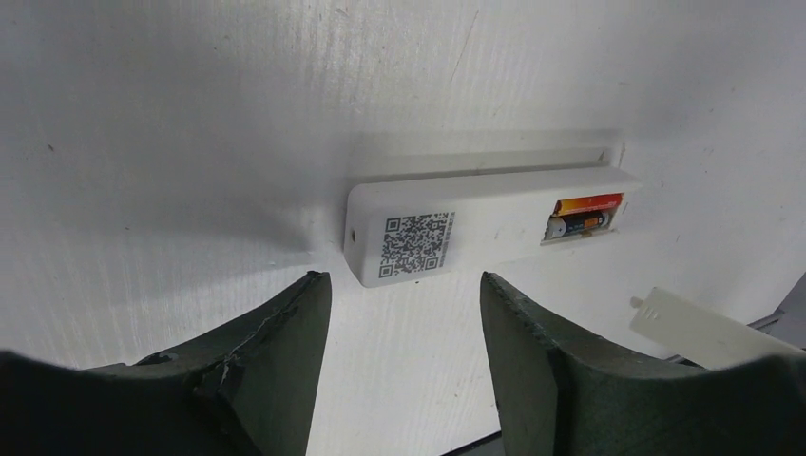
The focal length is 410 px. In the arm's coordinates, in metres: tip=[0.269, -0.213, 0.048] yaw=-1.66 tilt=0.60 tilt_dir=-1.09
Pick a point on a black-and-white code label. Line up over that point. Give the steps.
Black-and-white code label: pixel (418, 235)
Spot straight below the gripper: (397, 274)
Gap right in the image ≈ 0.009 m
Gap up in the image ≈ 0.014 m
Image right, in the arm's axes = (cos(yaw), sin(yaw)) = (cos(-1.66), sin(-1.66)) = (-0.089, -0.996)
Image up, in the arm's axes = (-sin(yaw), cos(yaw)) = (0.996, -0.089)
Move = gap right × image right + gap up × image up = 0.009 × (-0.089, -0.996) + 0.014 × (0.996, -0.089) = (0.013, -0.010) m
New position = tip + move = (0.269, -0.213) + (0.013, -0.010) = (0.282, -0.223) m
Distance to move = √(0.013² + (-0.010)²) = 0.016 m
Lined up already (within 0.02 m)? 0.016 < 0.02, so yes
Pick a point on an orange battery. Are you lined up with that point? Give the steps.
Orange battery: pixel (605, 201)
Spot straight below the gripper: (397, 274)
Gap right in the image ≈ 0.111 m
Gap up in the image ≈ 0.002 m
Image right, in the arm's axes = (cos(yaw), sin(yaw)) = (cos(-1.66), sin(-1.66)) = (-0.089, -0.996)
Image up, in the arm's axes = (-sin(yaw), cos(yaw)) = (0.996, -0.089)
Move = gap right × image right + gap up × image up = 0.111 × (-0.089, -0.996) + 0.002 × (0.996, -0.089) = (-0.008, -0.111) m
New position = tip + move = (0.269, -0.213) + (-0.008, -0.111) = (0.261, -0.324) m
Distance to move = √((-0.008)² + (-0.111)²) = 0.111 m
Lined up (within 0.02 m)? 0.111 ≥ 0.02, so no
